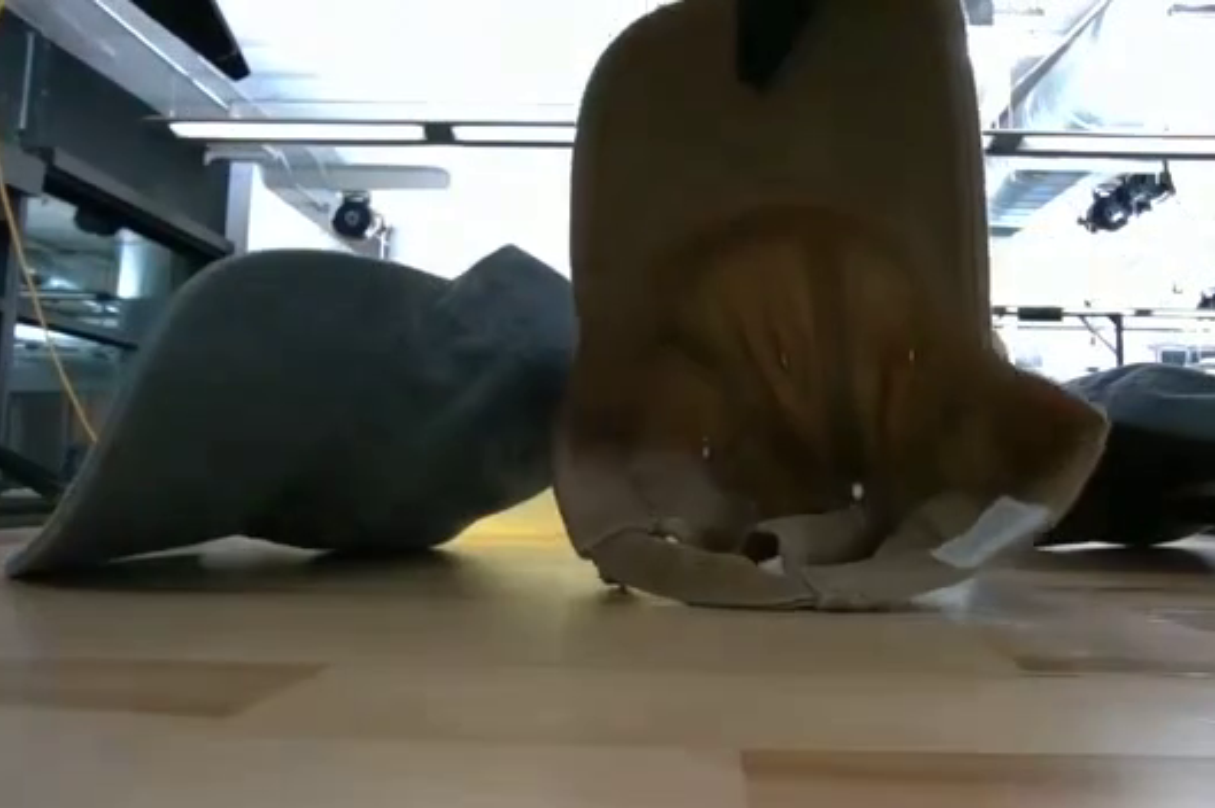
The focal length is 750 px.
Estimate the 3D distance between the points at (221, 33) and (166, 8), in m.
0.023
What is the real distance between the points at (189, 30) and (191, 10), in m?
0.009
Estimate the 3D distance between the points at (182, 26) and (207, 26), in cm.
1.1
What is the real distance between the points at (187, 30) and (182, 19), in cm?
0.5
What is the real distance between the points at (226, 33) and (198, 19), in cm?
1.2
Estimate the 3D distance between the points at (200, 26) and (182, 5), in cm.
1.0
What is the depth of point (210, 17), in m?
0.366
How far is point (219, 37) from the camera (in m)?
0.372
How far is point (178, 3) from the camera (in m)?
0.358
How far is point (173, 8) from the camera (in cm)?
35.7
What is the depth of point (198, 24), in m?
0.365
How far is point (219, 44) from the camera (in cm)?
37.3
